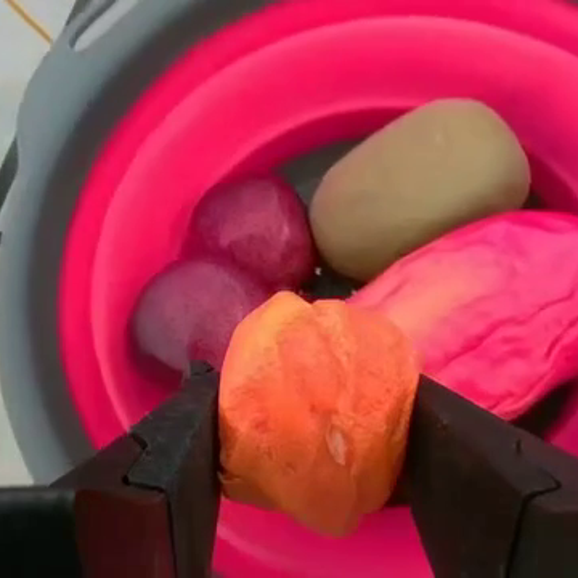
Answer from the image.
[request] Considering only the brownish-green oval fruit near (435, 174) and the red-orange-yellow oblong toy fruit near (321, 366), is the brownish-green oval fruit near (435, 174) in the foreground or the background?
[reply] the background
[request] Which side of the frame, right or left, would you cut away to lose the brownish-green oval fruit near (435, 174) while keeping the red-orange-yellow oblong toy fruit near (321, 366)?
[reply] right
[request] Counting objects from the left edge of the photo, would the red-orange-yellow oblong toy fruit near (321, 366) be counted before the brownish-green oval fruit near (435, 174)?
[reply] yes
